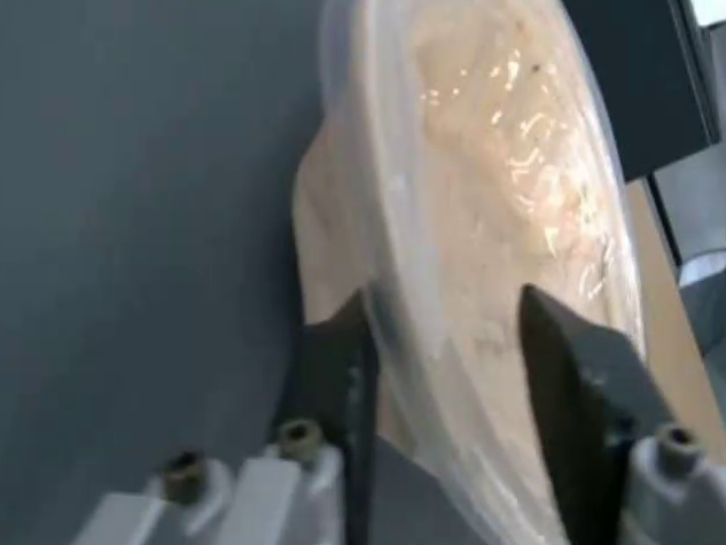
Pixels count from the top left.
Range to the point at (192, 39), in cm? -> 17.7
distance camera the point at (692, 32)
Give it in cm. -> 35.8
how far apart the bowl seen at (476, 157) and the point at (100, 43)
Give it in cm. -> 11.0
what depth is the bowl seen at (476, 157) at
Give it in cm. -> 18.2
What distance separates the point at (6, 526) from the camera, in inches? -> 4.6
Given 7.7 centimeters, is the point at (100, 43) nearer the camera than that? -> No.
